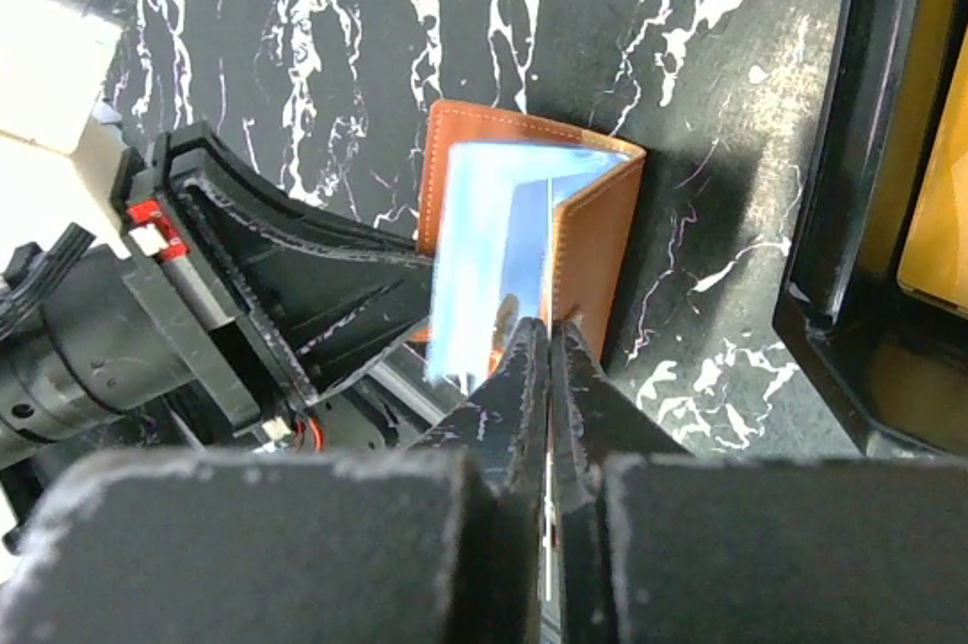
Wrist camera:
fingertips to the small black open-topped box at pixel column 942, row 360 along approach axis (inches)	0.5
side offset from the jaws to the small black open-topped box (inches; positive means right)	3.9
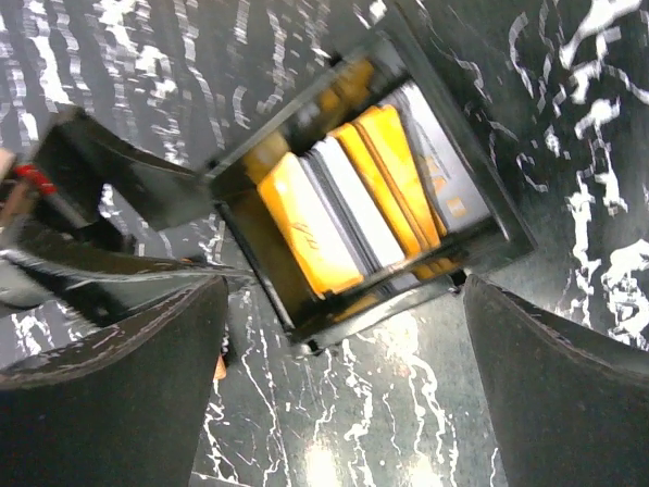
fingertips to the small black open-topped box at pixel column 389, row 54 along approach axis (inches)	4.4
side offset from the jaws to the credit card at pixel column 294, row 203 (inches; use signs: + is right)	-1.4
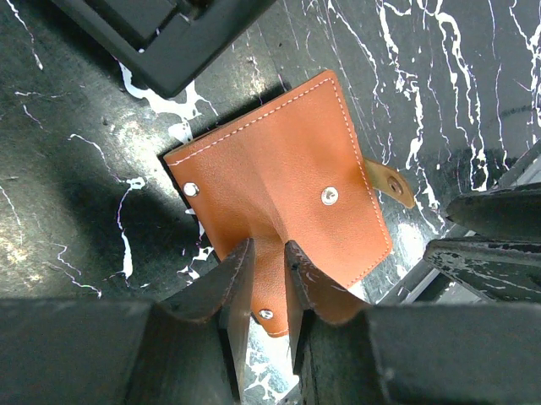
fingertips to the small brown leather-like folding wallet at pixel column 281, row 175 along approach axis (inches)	0.9
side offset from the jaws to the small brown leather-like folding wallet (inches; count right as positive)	0.2
